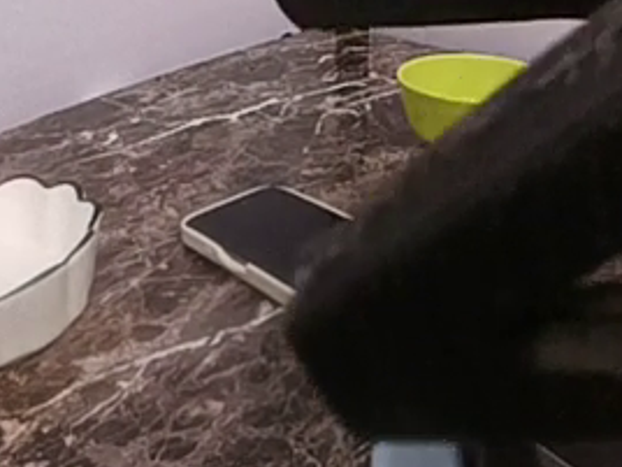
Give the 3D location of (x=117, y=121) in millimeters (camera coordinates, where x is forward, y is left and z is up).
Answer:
(643, 160, 93)

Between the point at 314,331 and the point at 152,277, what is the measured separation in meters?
0.380

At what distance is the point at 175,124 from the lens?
626 mm

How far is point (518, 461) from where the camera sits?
0.087 meters

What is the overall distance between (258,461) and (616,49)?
0.279 m

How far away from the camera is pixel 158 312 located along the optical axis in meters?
0.397

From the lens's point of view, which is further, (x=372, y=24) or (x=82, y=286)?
(x=82, y=286)

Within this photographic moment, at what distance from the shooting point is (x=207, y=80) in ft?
2.393

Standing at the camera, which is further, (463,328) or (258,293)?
(258,293)

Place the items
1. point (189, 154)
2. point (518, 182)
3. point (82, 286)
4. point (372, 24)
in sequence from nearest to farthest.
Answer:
point (518, 182)
point (372, 24)
point (82, 286)
point (189, 154)

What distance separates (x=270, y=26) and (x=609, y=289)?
860mm

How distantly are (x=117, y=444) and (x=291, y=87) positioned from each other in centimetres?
44.7

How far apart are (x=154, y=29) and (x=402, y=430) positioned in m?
0.758

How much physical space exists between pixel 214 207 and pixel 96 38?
1.113 ft

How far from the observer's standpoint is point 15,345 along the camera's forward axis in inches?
13.96

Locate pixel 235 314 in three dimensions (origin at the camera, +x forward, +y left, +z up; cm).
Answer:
(39.1, 3.7, -3.9)

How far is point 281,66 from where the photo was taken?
758 millimetres

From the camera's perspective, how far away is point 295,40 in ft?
2.745

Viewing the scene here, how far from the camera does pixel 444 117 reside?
1.721 feet

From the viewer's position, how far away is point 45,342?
14.52 inches

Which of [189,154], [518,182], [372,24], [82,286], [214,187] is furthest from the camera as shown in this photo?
[189,154]

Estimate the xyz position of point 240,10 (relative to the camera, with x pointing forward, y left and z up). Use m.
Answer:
(0.845, 0.081, 0.240)
